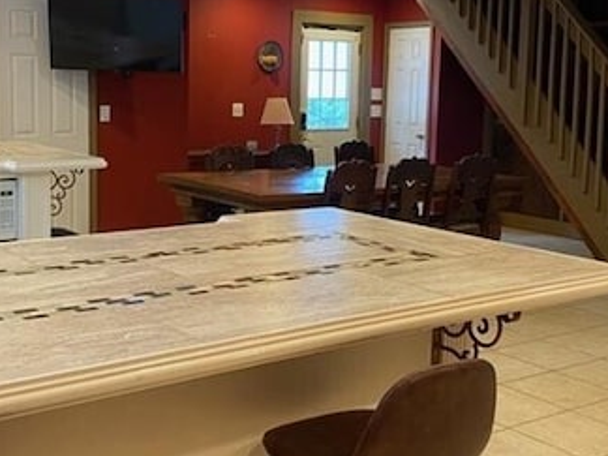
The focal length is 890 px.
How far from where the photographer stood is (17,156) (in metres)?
3.76

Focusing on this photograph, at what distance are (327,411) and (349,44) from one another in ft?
26.0

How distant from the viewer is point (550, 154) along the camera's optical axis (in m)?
6.54

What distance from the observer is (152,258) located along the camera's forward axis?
1.99 meters

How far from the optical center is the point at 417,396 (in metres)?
1.58

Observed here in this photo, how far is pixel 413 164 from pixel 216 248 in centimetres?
312

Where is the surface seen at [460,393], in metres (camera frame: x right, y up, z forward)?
(0.28, -0.30, 1.65)

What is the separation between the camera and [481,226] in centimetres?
570

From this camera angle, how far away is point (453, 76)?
9.04 m

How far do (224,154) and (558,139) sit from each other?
2.42 meters

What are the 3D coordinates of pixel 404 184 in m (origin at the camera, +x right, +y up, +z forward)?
(0.56, 0.24, 5.04)

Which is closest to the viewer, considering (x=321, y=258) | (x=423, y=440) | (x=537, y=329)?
(x=423, y=440)

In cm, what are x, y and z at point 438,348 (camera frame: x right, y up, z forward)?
(31, -28, 211)

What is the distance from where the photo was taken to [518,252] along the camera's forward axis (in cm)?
214

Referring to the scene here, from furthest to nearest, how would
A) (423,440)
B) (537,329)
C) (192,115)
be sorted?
(192,115)
(537,329)
(423,440)

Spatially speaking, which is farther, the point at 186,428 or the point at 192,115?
the point at 192,115

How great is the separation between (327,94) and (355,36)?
0.71m

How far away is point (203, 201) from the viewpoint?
5.35 meters

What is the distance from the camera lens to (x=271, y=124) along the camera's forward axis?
8772 millimetres

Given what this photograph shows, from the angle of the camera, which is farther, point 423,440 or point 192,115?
point 192,115

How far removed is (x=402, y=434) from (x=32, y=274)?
0.79 metres

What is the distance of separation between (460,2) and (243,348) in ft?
19.7

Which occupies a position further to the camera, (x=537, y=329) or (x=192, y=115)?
(x=192, y=115)
